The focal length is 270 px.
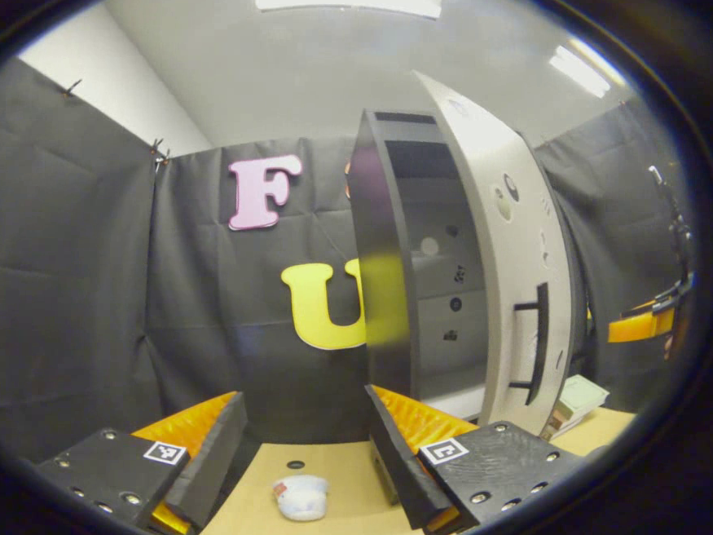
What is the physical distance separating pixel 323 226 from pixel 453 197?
1.554 feet

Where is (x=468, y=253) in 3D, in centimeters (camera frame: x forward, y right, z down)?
(77.2, 35.9, -4.8)

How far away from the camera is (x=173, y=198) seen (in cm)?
83.2

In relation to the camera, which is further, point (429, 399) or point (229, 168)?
point (229, 168)

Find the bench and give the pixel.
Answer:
(347,466)

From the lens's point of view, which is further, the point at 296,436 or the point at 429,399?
the point at 296,436

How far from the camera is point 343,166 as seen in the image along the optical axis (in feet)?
3.339

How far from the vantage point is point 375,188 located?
0.483 meters

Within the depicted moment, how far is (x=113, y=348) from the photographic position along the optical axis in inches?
19.37

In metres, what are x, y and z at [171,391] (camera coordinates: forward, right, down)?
(0.661, -0.635, 0.529)

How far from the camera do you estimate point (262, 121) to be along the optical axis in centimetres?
212.4

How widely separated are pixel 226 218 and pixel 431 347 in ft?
2.832

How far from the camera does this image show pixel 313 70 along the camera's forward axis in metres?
1.563

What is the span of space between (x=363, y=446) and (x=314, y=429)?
204 millimetres

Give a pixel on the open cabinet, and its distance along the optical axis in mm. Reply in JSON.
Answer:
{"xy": [383, 258], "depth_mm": 490}

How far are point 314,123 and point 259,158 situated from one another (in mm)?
1704

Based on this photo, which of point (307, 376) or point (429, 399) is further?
point (307, 376)

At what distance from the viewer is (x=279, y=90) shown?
1.731 meters

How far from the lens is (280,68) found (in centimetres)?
147.5
